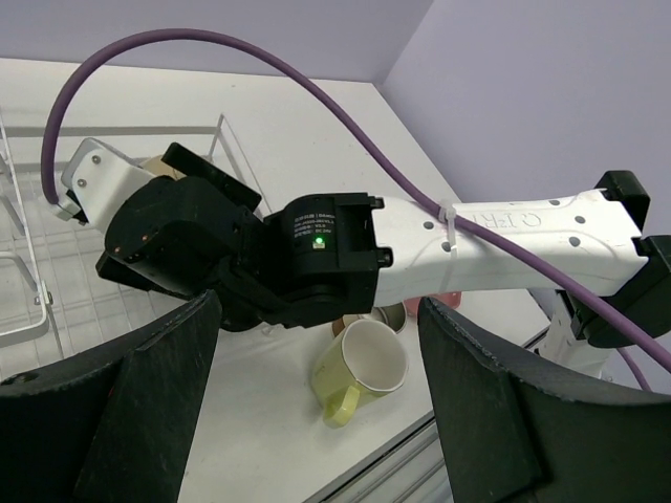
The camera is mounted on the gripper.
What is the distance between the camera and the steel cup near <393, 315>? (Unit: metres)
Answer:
0.553 m
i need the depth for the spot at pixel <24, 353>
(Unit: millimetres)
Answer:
397 mm
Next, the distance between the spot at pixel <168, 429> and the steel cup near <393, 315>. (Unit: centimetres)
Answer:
46.5 cm
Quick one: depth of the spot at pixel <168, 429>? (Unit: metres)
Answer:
0.105 m
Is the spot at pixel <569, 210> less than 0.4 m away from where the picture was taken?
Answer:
yes
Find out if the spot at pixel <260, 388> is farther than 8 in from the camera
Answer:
yes
